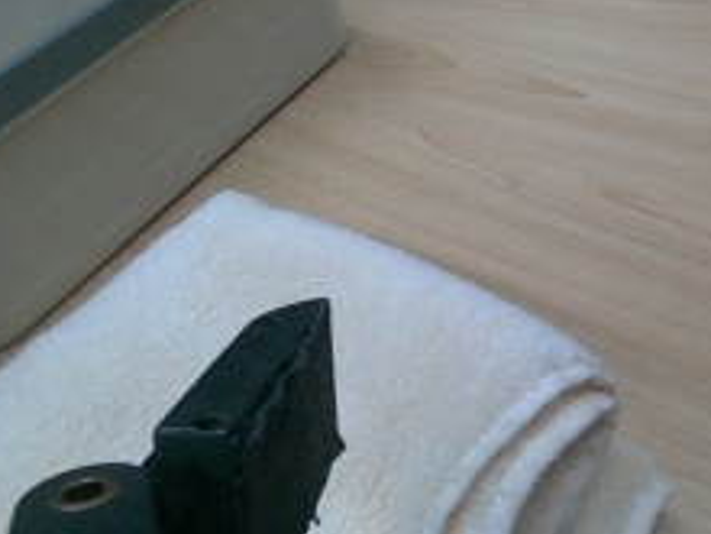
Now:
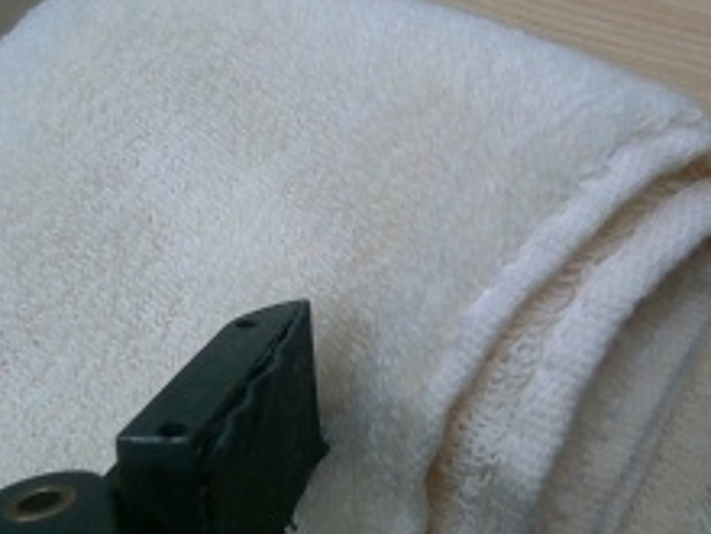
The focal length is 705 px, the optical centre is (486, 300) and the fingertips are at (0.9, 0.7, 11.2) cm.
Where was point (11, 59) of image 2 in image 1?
[156, 279]
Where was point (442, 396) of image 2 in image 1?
[445, 509]
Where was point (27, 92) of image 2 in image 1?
[170, 304]
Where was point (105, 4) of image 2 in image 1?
[222, 248]
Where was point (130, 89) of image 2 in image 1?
[237, 305]
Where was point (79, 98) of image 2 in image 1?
[204, 311]
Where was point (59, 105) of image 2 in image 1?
[192, 315]
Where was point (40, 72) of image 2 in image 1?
[179, 291]
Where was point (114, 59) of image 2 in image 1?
[228, 286]
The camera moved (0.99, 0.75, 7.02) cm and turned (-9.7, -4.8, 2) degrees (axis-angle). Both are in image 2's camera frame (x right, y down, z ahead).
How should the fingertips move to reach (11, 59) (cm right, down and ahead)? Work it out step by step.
Match in image 1: (156, 279)
Lens distortion: small
Corrected for the turn = (156, 279) rotated by (9.7, 4.8, -2) degrees = (218, 171)
Shift in x = 218 - 11 = 207 px
Pixels from centre = 218 - 486 = -268 px
Depth = (focal length * move right - pixels from centre * move ahead) / shift = (705 * 0.99 - (-268) * 7.02) / 207 = (697.95 - (-1881.36)) / 207 = 2579.31 / 207 = 12.5 cm
Right of the camera = (x - centre x) * depth / focal length = (11 - 486) * 12.5 / 705 = -8.4 cm
Down from the camera = (y - centre y) * depth / focal length = (59 - 300) * 12.5 / 705 = -4.3 cm
From the fingertips = (right, down, depth) - fingertips = (-8.4, -4.3, 12.5) - (0.9, 0.7, 11.2) = (-9.3, -5.0, 1.3) cm
Between the fingers? no
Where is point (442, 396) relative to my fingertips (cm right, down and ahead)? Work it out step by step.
Match in image 1: (445, 509)
Lens distortion: small
Corrected for the turn = (445, 509) rotated by (9.7, 4.8, -2) degrees = (510, 384)
Shift in x = 510 - 442 = 68 px
Pixels from centre = 510 - 486 = 24 px
Depth = (focal length * move right - pixels from centre * move ahead) / shift = (705 * 0.99 - 24 * 7.02) / 68 = (697.95 - 168.48) / 68 = 529.47 / 68 = 7.8 cm
Right of the camera = (x - centre x) * depth / focal length = (442 - 486) * 7.8 / 705 = -0.5 cm
Down from the camera = (y - centre y) * depth / focal length = (396 - 300) * 7.8 / 705 = 1.1 cm
From the fingertips = (right, down, depth) - fingertips = (-0.5, 1.1, 7.8) - (0.9, 0.7, 11.2) = (-1.4, 0.4, -3.4) cm
Between the fingers? maybe
